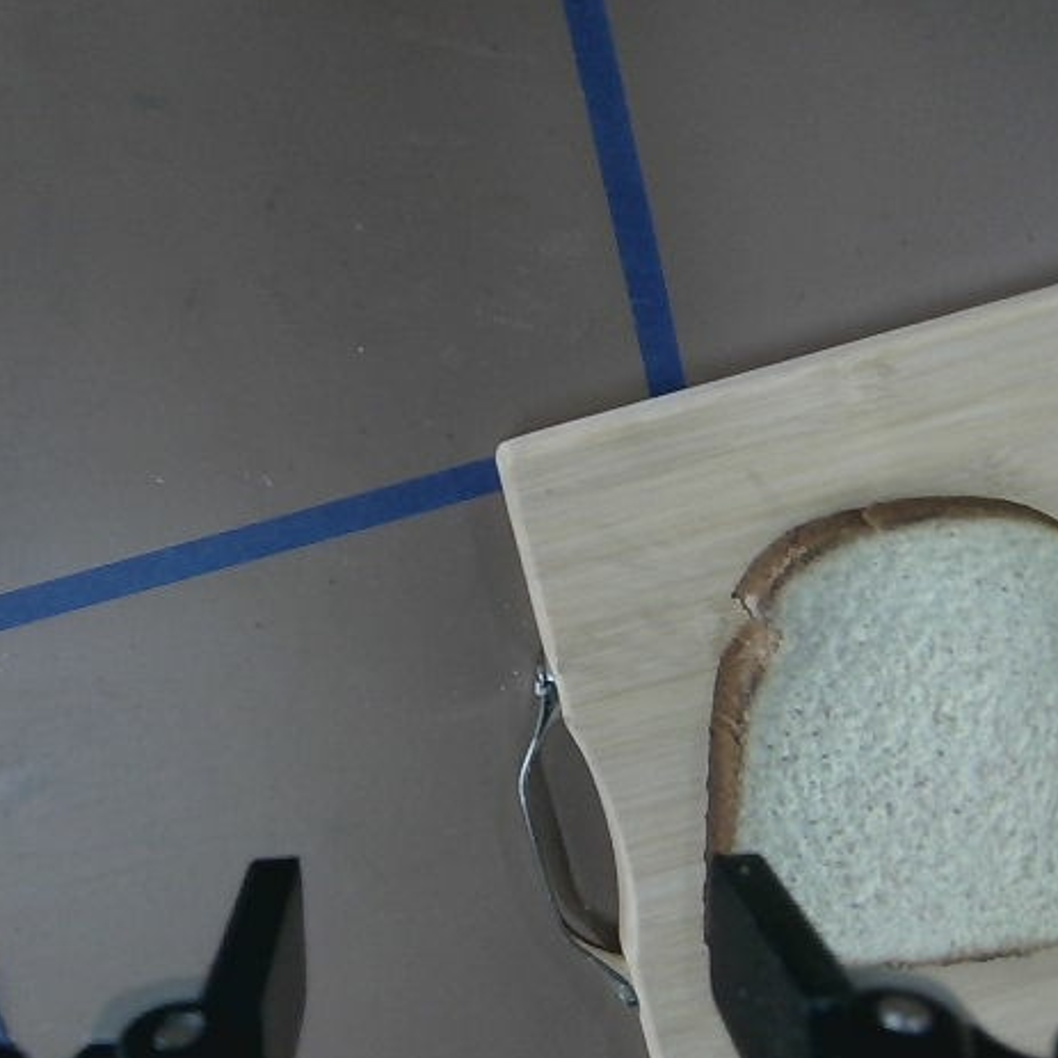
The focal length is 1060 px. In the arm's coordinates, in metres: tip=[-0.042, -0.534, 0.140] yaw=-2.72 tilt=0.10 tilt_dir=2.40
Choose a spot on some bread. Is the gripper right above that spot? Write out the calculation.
Bread: pixel (915, 684)
Where the gripper would land: (448, 631)
Error right in the picture ≈ 0.124 m
Error up in the picture ≈ -0.013 m
Picture right, in the arm's axes = (cos(yaw), sin(yaw)) = (cos(-2.72), sin(-2.72)) = (-0.912, -0.409)
Picture up, in the arm's axes = (-sin(yaw), cos(yaw)) = (0.409, -0.912)
Move = error right · picture right + error up · picture up = 0.124 · (-0.912, -0.409) + (-0.013) · (0.409, -0.912) = (-0.118, -0.039) m
Goal = tip + move = (-0.042, -0.534) + (-0.118, -0.039) = (-0.160, -0.573) m
Length of the move = √((-0.118)² + (-0.039)²) = 0.124 m
Lined up (within 0.02 m)? 0.124 ≥ 0.02, so no
